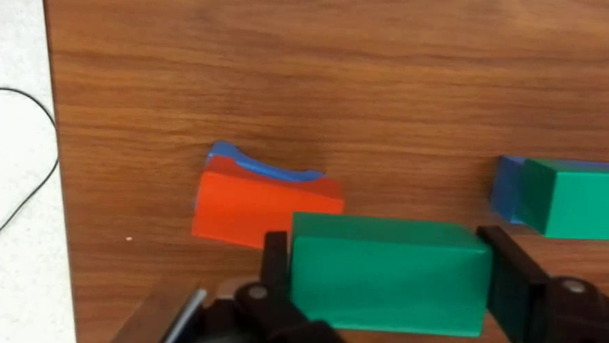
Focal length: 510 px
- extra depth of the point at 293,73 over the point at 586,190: 52mm
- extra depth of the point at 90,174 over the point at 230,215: 66mm
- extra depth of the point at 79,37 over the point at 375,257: 103mm
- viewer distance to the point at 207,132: 271mm
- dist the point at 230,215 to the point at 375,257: 78mm
